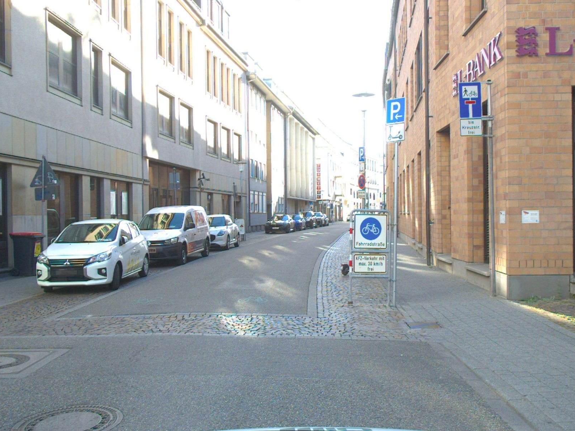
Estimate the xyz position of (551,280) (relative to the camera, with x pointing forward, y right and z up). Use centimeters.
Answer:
(1005, 460, -108)

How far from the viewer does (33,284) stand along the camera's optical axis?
13.5 meters

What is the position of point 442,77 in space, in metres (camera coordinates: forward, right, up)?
(15.07, 4.05, 3.45)

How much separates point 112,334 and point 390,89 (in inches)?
1560

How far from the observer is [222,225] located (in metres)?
25.2

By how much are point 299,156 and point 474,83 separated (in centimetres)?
5675

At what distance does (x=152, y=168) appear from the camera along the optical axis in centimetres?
2744

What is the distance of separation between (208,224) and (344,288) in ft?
33.9

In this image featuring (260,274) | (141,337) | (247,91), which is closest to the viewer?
(141,337)

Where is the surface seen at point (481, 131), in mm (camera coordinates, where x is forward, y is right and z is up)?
(12678, 4253, 1746)

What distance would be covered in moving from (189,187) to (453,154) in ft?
69.3

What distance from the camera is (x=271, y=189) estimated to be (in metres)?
54.4

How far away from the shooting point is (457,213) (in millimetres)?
13813

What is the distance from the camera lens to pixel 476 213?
12.7 m

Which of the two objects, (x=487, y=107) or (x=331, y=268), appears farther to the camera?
(x=331, y=268)

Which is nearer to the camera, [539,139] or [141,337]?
[141,337]

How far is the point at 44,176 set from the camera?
15.7 m

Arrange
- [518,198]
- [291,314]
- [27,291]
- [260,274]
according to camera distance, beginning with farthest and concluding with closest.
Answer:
[260,274] > [27,291] > [518,198] > [291,314]

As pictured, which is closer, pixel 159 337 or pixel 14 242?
pixel 159 337

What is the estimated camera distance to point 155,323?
8.54m

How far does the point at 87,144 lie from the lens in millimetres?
19463

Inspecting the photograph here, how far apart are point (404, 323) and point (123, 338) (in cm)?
406

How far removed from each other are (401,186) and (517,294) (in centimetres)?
2378
